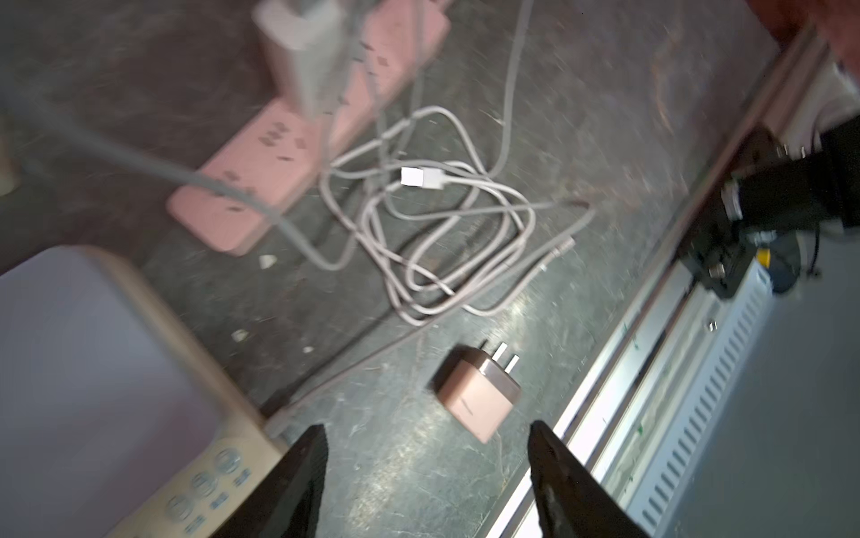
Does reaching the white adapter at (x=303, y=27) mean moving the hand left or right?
left

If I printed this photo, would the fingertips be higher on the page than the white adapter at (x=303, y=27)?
no

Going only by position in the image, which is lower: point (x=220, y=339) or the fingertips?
the fingertips

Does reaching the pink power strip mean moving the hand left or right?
left

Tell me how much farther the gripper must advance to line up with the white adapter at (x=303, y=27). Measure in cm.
11.4

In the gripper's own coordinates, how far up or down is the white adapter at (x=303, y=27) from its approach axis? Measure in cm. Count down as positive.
-11.9

